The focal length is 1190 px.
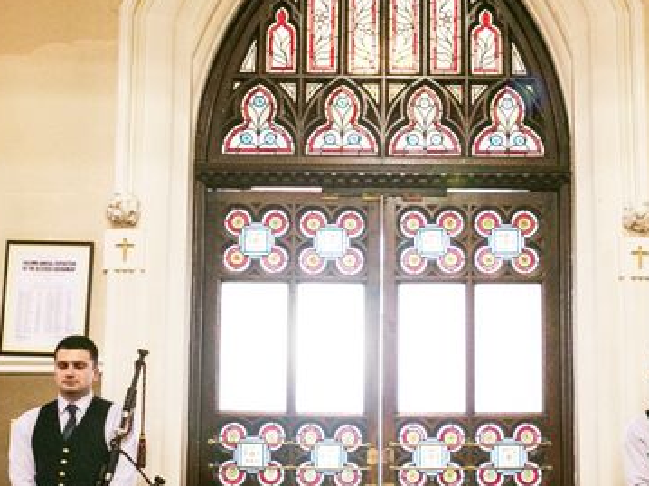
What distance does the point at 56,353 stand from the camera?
4328 millimetres

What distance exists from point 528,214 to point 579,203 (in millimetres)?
258

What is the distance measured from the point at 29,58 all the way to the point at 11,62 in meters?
0.08

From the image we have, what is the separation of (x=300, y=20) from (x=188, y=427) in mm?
1842

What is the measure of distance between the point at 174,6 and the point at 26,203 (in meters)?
1.03

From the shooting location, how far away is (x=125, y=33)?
16.6ft

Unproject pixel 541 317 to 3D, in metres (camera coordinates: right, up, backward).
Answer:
(0.93, -0.32, -5.06)

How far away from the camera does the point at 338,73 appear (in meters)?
5.28

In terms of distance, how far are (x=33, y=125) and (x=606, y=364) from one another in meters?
2.57

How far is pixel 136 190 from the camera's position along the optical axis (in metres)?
4.95

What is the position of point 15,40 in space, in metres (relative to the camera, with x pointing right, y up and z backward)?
(-1.30, 0.85, -5.11)

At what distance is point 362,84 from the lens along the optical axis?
5.27 m

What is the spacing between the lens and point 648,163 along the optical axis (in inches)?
191

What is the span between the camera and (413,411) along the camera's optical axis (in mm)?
5012

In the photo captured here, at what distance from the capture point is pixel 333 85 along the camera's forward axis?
5.27 meters

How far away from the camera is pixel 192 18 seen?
511 cm

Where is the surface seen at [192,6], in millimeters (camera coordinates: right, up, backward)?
(-559, 1007, -5108)

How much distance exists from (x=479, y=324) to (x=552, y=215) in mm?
572
